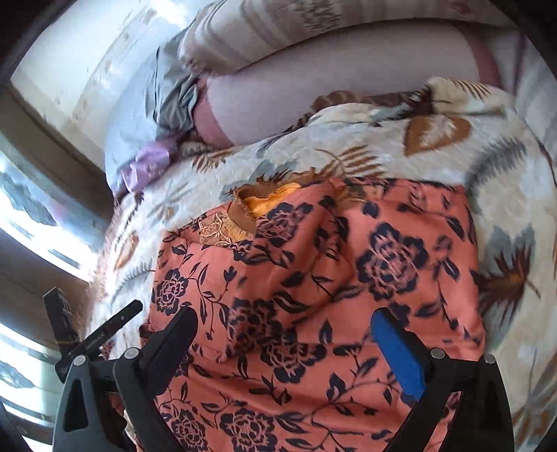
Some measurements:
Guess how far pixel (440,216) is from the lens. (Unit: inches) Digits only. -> 6.8
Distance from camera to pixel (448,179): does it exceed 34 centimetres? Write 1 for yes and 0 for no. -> 0
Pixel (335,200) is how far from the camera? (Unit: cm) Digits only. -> 23.3
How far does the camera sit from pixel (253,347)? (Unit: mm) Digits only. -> 204
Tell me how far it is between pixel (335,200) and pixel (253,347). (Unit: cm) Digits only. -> 18.3
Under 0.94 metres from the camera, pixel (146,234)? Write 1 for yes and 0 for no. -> 1
